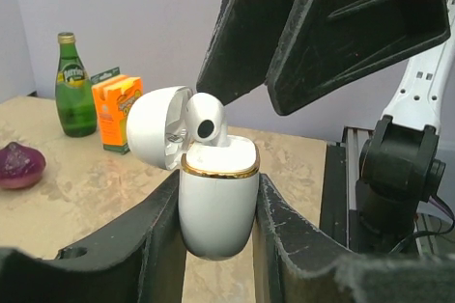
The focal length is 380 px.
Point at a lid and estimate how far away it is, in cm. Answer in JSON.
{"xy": [156, 133], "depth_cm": 9.6}
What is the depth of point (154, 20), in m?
0.763
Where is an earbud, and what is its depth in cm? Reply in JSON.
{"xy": [204, 117], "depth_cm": 12.5}
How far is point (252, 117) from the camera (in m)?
0.789
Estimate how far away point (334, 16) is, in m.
0.128
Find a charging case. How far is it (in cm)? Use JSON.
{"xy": [219, 177], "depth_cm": 9.8}
